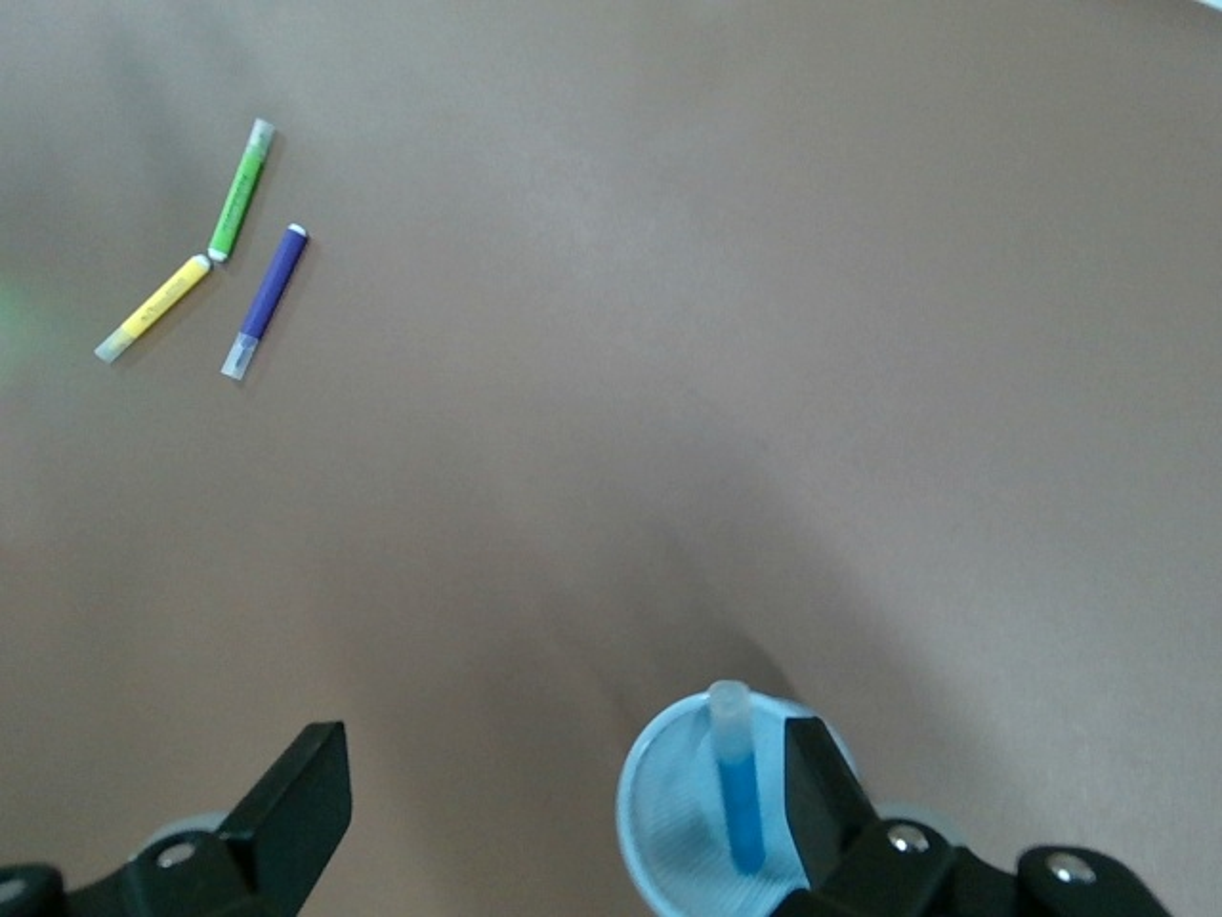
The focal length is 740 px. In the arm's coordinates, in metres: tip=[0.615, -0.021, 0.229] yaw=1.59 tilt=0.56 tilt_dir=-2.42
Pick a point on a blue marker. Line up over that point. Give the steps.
Blue marker: pixel (736, 784)
Where the gripper would land: (714, 713)
Offset right in the picture ≈ -0.003 m
Offset up in the picture ≈ -0.029 m
Picture right, in the arm's axes = (cos(yaw), sin(yaw)) = (cos(1.59), sin(1.59)) = (-0.019, 1.000)
Picture up, in the arm's axes = (-sin(yaw), cos(yaw)) = (-1.000, -0.019)
Move = offset right * picture right + offset up * picture up = -0.003 * (-0.019, 1.000) + (-0.029) * (-1.000, -0.019) = (0.029, -0.002) m
New position = tip + move = (0.615, -0.021) + (0.029, -0.002) = (0.644, -0.023) m
Length of the move = sqrt(0.029^2 + (-0.002)^2) = 0.029 m
Lined up to begin with (within 0.02 m)? 0.029 >= 0.02, so no
